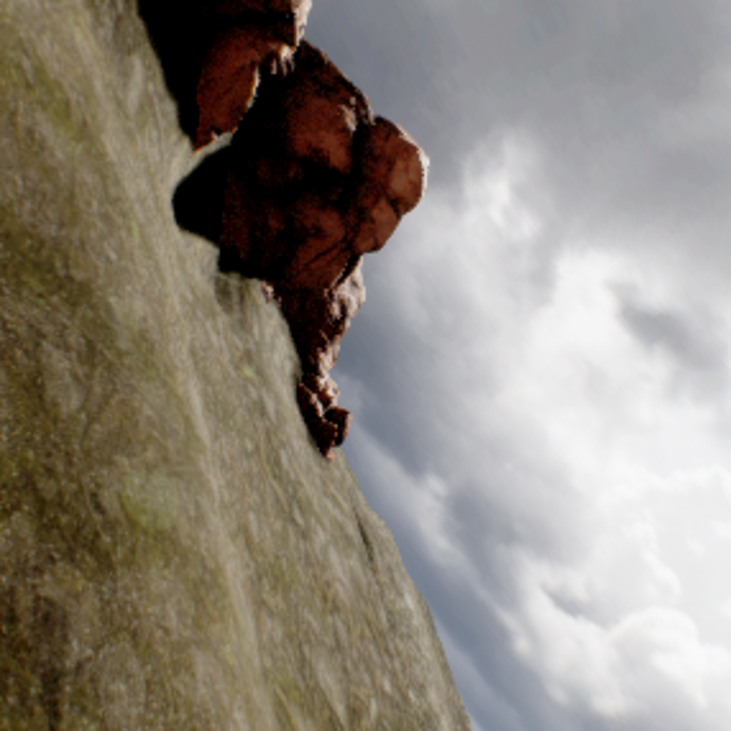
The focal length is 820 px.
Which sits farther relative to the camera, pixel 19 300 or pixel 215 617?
pixel 215 617

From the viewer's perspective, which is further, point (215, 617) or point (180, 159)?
point (180, 159)

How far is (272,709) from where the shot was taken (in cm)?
1761

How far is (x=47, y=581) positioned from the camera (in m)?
10.5

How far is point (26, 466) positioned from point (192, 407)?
5.47 metres

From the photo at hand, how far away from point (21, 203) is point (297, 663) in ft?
42.8

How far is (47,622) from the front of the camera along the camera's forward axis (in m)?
10.2

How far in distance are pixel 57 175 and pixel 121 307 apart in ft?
7.74

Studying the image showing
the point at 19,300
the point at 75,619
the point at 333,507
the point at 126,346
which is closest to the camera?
the point at 75,619

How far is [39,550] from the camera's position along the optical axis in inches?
416

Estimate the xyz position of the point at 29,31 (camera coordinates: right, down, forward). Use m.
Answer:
(-5.51, -5.54, 13.52)

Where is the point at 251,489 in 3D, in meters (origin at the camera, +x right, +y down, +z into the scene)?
(-2.89, 3.10, 21.57)

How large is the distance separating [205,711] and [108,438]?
13.7 ft

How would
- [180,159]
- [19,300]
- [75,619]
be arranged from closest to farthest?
[75,619]
[19,300]
[180,159]

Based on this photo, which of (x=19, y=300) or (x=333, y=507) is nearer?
(x=19, y=300)

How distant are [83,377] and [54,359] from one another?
0.58 meters

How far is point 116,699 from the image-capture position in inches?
421

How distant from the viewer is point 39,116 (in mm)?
13099

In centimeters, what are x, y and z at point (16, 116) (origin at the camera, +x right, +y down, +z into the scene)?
(-523, -380, 1246)

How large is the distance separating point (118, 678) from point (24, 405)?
12.2 ft

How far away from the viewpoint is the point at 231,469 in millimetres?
20109

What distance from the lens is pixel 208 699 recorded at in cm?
1245

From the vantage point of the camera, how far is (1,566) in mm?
9982
